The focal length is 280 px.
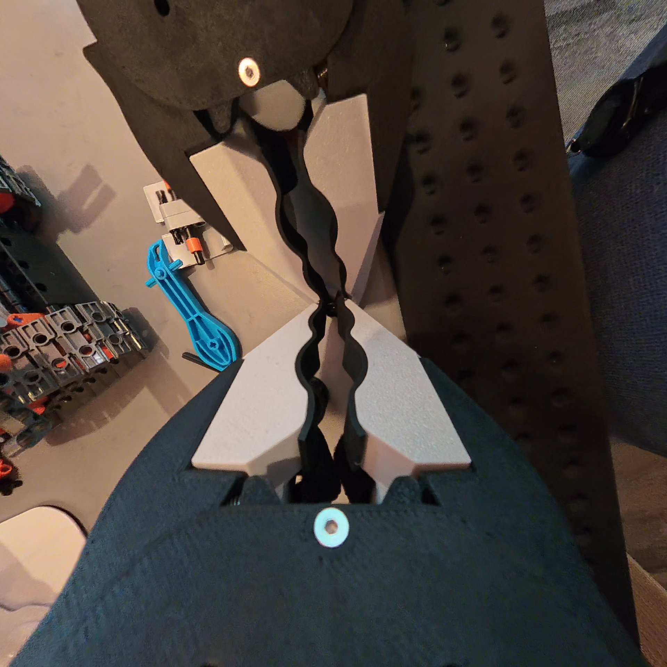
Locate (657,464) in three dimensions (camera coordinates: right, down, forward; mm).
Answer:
(1359, 549, 1174)

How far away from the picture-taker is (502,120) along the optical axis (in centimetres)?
14.3

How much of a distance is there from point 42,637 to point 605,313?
230mm

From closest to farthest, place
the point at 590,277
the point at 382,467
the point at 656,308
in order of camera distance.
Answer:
the point at 382,467 < the point at 656,308 < the point at 590,277

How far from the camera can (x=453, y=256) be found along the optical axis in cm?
15.3

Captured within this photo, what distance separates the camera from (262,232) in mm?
120

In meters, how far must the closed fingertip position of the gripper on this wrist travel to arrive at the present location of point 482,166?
0.11

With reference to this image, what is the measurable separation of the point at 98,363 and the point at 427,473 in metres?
0.18

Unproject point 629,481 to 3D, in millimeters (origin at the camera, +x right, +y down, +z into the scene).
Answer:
(1268, 633, 1198)

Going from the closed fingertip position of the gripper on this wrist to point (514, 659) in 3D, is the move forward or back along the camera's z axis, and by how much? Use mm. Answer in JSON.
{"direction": "back", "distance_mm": 115}

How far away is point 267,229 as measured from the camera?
0.393ft

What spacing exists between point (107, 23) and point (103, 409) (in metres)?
0.22

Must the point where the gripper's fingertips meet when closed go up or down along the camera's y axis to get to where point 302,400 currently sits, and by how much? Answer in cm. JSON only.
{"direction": "down", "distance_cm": 3.4}

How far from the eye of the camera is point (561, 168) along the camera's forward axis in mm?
144

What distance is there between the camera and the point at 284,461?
0.07 m

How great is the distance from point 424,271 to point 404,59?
91mm

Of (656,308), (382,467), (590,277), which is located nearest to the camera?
(382,467)

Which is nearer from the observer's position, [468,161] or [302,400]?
[302,400]

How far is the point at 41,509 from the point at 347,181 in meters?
0.33

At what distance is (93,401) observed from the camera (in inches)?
8.19

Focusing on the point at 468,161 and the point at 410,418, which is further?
the point at 468,161

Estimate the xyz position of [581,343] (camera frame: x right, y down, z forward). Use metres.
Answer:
(0.135, 0.006, 0.153)

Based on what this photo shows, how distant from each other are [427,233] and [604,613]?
0.482 feet

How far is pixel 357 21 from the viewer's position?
0.08 metres

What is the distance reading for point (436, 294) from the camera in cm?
15.6

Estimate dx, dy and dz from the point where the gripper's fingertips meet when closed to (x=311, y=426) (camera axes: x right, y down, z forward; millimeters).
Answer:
(-6, 39, -79)
